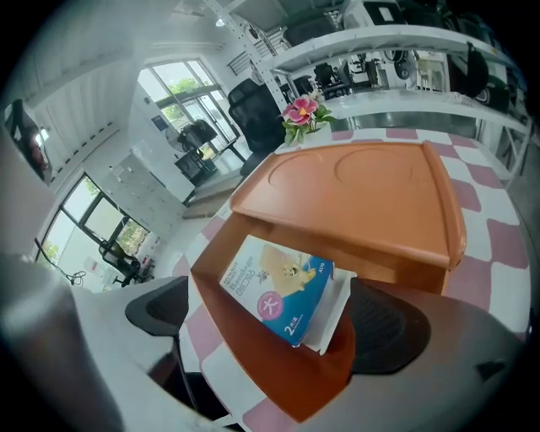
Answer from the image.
The estimated distance from the small package at (279, 286) to the surface at (208, 294) is 0.092 m.
From where the picture was taken, the surface at (183, 169) is about 2.846 m away.
From the camera's viewpoint, the closer of the small package at (279, 286) and the surface at (200, 187) is the small package at (279, 286).
The distance between the lens and the surface at (253, 139) is 1.249 m.
